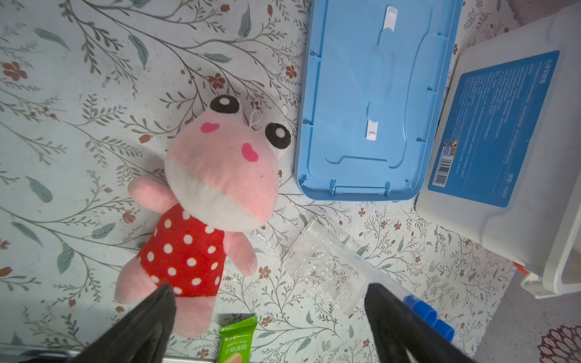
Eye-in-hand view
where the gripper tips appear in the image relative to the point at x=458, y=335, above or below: above
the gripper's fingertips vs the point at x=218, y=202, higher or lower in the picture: lower
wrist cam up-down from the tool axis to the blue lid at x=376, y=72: 87 mm up
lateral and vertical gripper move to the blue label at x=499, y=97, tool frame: 313 mm right, 58 mm up
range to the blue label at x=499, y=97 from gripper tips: 392 mm
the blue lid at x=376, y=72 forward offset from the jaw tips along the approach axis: 254 mm
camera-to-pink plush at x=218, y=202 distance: 166 mm
